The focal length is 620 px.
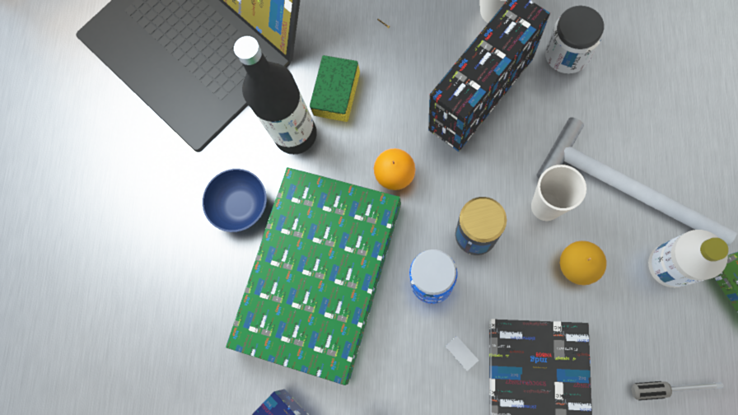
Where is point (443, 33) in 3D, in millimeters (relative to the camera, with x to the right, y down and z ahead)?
(129, -303, 1071)

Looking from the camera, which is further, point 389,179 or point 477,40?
point 389,179

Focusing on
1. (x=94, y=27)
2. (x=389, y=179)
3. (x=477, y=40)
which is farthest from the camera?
(x=94, y=27)

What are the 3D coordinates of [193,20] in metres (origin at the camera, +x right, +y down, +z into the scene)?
(-0.313, -0.336, 1.104)

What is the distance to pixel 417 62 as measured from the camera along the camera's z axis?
106.2 cm

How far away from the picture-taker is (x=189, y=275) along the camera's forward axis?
1.007m

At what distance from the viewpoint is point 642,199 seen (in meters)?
0.957

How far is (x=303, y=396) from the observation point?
0.947m

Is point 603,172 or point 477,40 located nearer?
point 477,40

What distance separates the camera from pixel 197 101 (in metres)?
1.066

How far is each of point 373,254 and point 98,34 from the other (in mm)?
651

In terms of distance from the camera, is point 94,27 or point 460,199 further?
point 94,27

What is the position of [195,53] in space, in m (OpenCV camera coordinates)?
(-0.306, -0.272, 1.087)

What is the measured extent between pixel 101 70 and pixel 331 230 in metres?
0.533

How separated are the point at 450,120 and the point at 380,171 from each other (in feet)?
0.438

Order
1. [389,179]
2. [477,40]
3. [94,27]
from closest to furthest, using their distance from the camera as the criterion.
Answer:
[477,40], [389,179], [94,27]

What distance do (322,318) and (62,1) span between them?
780 millimetres

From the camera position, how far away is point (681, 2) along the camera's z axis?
104.8 cm

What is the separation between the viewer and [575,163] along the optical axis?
3.208 ft

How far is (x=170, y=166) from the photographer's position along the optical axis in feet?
3.460

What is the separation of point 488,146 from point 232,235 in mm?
446

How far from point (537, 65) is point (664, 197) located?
296 millimetres

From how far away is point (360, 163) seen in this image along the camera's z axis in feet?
3.372
